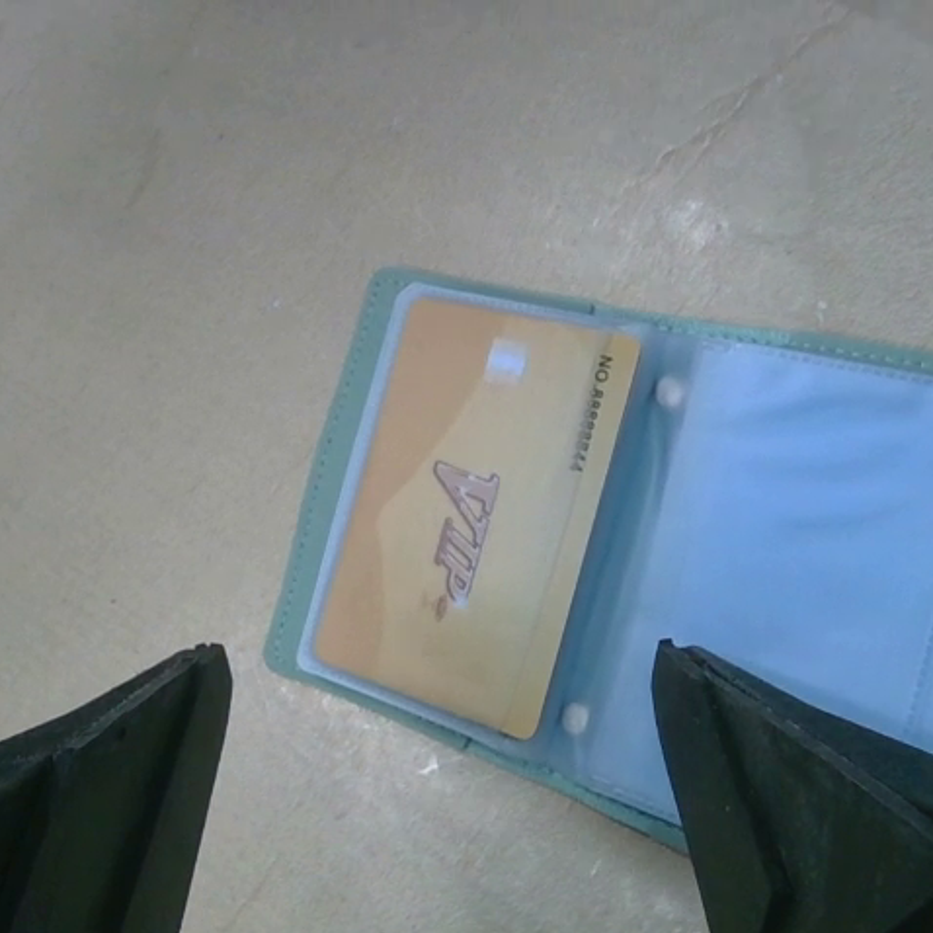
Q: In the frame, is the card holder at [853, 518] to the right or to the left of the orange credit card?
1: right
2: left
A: 1
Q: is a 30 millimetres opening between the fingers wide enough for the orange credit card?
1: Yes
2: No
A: 2
